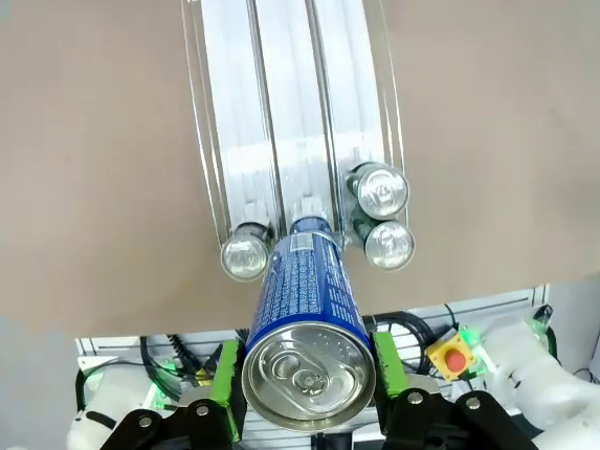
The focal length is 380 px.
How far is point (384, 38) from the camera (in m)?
0.43
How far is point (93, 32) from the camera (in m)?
0.45
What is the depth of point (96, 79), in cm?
46.5
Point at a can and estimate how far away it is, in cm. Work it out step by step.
Location: (380, 190)
Edge pixels: (360, 206), (396, 170)
Span in pixels = √((396 - 360)² + (206 - 170)²) = 51 px
Actual span ≈ 5.0 cm
Depth = focal length · actual span / span in pixels = 380 · 5.0 / 51 = 37.3 cm
